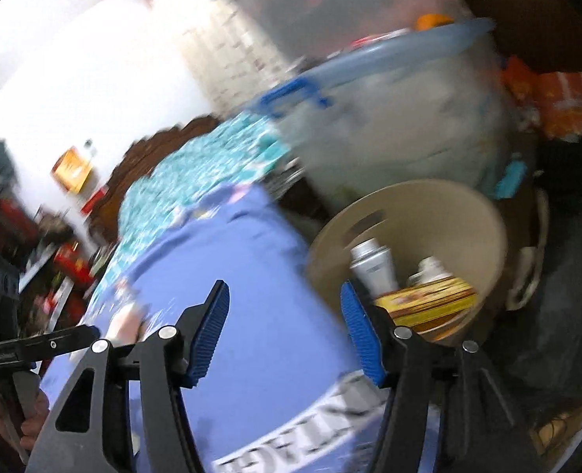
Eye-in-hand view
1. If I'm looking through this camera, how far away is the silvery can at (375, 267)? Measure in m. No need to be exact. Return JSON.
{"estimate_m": 0.3}
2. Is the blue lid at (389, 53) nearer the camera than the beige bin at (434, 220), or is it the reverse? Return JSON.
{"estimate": "blue lid"}
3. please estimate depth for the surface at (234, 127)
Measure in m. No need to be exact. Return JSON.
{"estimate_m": 1.5}
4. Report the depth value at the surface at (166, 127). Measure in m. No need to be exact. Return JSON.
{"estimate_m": 2.1}
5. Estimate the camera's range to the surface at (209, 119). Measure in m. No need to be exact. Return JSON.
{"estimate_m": 2.2}
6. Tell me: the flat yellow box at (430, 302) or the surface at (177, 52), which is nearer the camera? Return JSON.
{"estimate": "flat yellow box at (430, 302)"}
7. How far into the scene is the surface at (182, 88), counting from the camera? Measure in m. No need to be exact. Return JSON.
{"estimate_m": 2.0}
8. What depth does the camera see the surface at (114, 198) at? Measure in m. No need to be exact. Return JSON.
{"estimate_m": 1.9}
